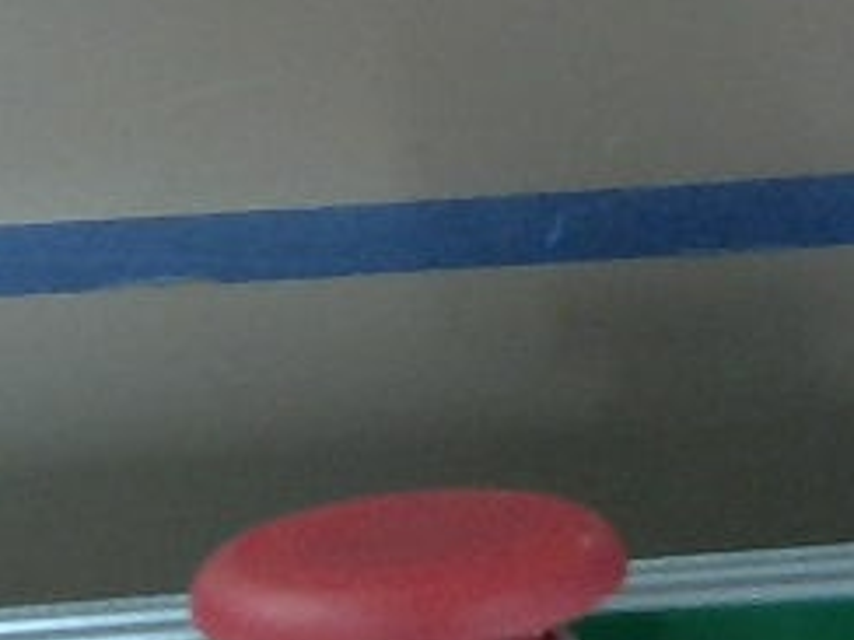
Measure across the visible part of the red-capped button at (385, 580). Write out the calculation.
True size ≈ 4.0 cm
Edges: (197, 580), (621, 580)
Size in pixels = 621 - 197 = 424 px
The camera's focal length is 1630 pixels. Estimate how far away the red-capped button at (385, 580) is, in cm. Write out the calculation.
Distance from the camera = focal length * true size / size in pixels = 1630 * 4.0 / 424 = 15.4 cm
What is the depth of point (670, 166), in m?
0.233
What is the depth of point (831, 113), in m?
0.232
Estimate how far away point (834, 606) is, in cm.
16.7
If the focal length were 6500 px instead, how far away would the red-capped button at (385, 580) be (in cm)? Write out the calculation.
Distance from the camera = focal length * true size / size in pixels = 6500 * 4.0 / 424 = 61.3 cm
